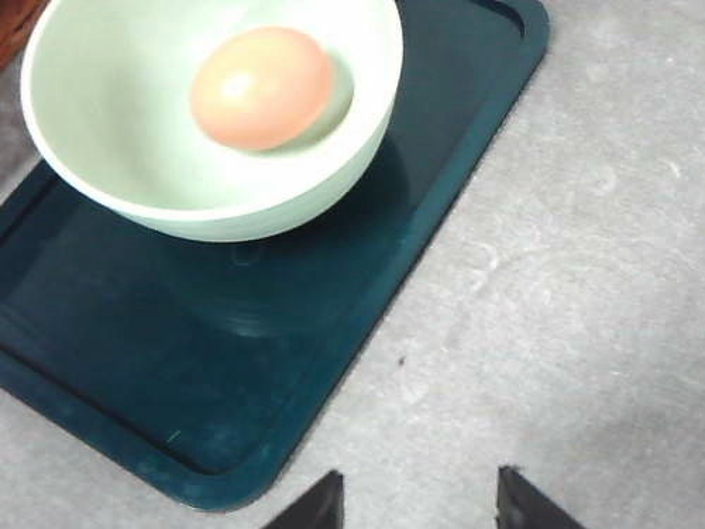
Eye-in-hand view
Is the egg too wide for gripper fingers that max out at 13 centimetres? Nope
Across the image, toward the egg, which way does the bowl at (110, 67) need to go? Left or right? Right
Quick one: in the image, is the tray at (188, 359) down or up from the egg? Down
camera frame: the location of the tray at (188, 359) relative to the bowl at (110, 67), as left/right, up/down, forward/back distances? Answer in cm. Right: 3.3 centimetres; down: 11.7 centimetres; back: 0.6 centimetres
